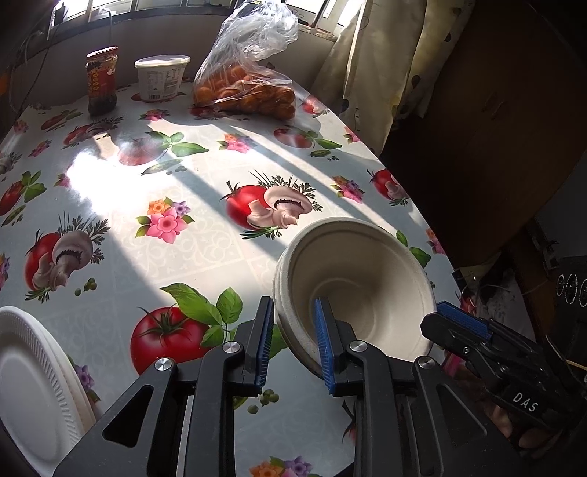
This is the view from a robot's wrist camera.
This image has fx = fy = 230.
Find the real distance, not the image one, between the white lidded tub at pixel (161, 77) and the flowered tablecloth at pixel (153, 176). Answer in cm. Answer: roughly 25.8cm
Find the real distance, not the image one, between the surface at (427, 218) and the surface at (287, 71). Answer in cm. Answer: roughly 83.2cm
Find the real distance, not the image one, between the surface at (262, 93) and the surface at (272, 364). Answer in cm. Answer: roughly 41.4cm
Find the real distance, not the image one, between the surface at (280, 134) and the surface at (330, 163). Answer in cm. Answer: roughly 10.0cm
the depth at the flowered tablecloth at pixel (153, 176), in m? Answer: Its depth is about 0.216m.
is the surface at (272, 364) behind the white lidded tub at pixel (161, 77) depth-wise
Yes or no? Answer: No.
